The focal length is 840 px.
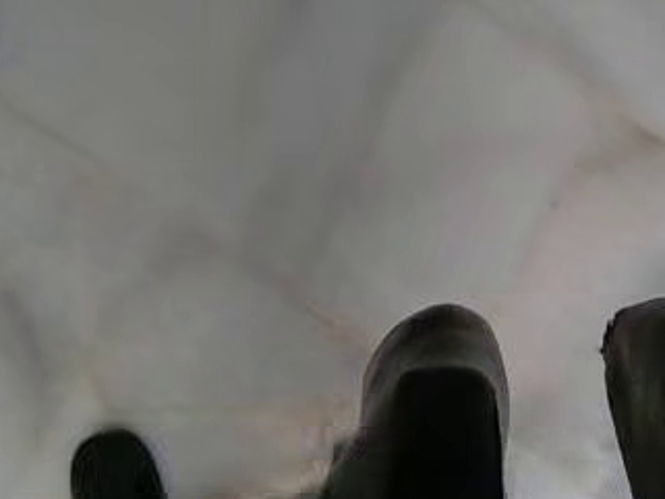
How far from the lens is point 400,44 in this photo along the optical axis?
26.01 inches

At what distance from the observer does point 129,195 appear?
70.1cm

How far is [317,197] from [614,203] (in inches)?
9.04

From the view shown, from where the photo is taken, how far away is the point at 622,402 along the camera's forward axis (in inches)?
3.89

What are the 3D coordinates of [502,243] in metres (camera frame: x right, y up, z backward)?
(0.132, 0.005, -0.637)

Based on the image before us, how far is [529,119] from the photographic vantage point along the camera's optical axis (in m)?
0.636

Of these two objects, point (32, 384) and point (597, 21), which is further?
point (32, 384)

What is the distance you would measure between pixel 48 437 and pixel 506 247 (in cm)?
39.9

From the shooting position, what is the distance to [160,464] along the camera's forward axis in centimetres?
68.7

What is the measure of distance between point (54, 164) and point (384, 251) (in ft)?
0.922

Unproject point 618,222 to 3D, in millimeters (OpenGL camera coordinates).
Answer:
(218, 20, -620)

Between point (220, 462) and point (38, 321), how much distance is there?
7.42 inches

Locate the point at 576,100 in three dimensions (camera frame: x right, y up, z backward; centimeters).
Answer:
(18.8, 11.5, -62.9)

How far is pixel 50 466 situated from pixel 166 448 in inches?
3.91

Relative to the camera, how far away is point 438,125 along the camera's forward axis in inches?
25.61

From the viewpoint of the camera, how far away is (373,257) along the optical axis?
65.6 centimetres

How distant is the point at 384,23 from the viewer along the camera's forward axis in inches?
26.18

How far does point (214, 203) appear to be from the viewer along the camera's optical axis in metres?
0.685

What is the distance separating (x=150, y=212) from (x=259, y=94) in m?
0.129
